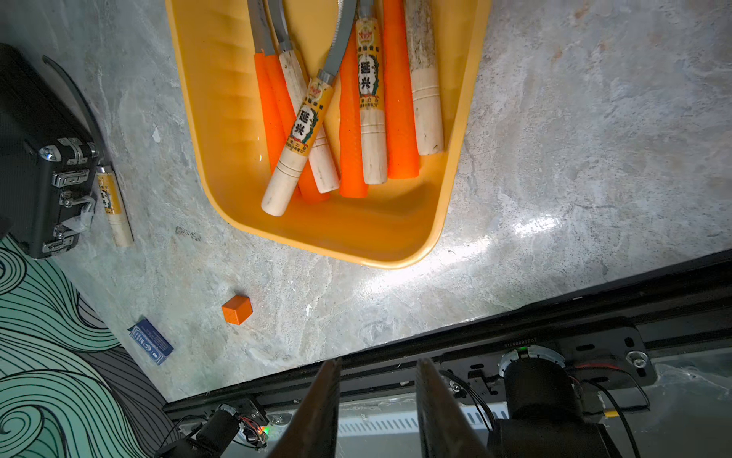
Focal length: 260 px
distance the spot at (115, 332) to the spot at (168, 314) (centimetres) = 25.4
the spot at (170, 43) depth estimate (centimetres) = 30.7
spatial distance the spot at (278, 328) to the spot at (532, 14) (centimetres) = 47.2
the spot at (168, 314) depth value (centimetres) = 51.9
